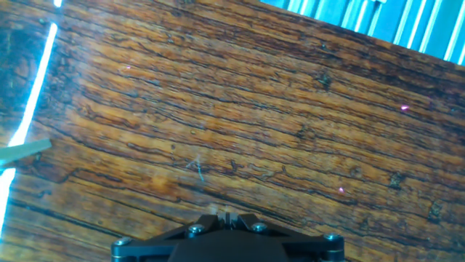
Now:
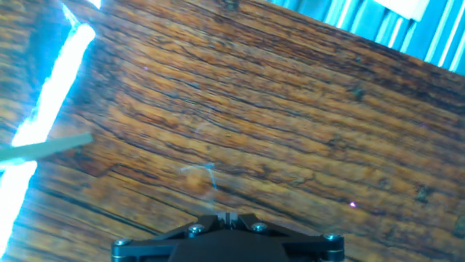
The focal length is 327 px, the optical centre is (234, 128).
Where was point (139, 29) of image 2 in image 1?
[92, 28]
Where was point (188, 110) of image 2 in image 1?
[150, 109]
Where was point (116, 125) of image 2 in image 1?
[75, 129]
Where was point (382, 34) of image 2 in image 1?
[347, 18]
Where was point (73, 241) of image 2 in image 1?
[37, 249]
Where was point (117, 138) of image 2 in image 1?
[76, 142]
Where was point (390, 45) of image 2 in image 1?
[356, 29]
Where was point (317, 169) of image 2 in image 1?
[286, 161]
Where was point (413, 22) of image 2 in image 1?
[378, 3]
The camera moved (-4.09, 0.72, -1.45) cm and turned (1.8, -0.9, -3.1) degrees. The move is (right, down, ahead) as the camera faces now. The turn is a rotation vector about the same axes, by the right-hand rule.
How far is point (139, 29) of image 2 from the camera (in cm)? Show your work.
Match in image 1: (92, 28)
Lens distortion: small
Corrected for the turn = (92, 28) rotated by (-1.8, 0.9, 3.1) degrees = (105, 32)
Disparity in x = 105 - 139 = -34 px
Pixels from centre = 105 - 234 = -129 px
Depth = (focal length · move right - pixels from centre · move ahead) / disparity = (327 · (-4.09) - (-129) · (-1.45)) / (-34) = (-1337.43 - 187.05) / (-34) = -1524.48 / (-34) = 44.8 cm
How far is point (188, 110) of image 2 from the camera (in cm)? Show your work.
Match in image 1: (150, 109)
Lens distortion: small
Corrected for the turn = (150, 109) rotated by (-1.8, 0.9, 3.1) degrees = (156, 115)
Disparity in x = 156 - 188 = -32 px
Pixels from centre = 156 - 234 = -78 px
Depth = (focal length · move right - pixels from centre · move ahead) / disparity = (327 · (-4.09) - (-78) · (-1.45)) / (-32) = (-1337.43 - 113.1) / (-32) = -1450.53 / (-32) = 45.3 cm
